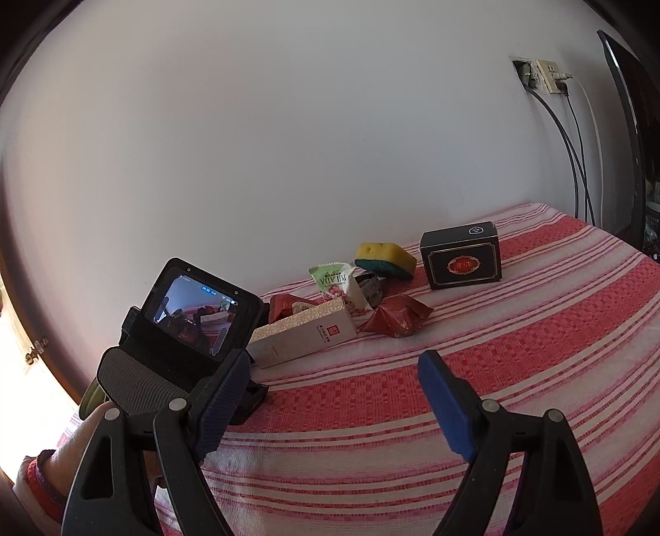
Suppose the left side of the image were blacked out. Would the black box seen at <457, 255> be hidden?
A. no
B. yes
A
Suppose a half-photo thumbnail must exclude the black box seen at <457, 255>. Which half, left or right, should it show?
A. left
B. right
A
